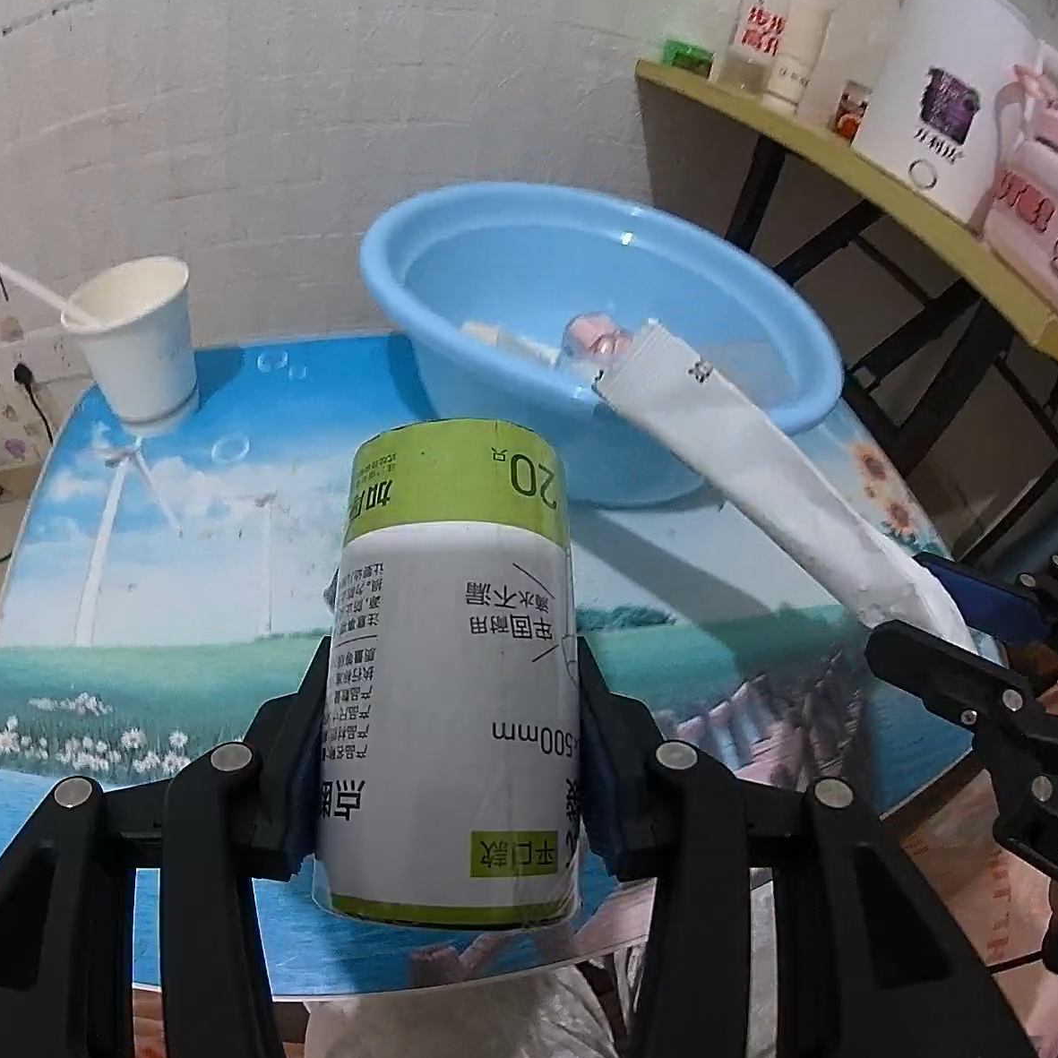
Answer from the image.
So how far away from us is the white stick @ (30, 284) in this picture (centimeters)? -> 20 centimetres
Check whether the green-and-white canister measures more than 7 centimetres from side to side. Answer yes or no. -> No
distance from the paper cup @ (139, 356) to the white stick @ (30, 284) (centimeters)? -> 8 centimetres
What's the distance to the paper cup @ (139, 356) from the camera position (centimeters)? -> 23 centimetres
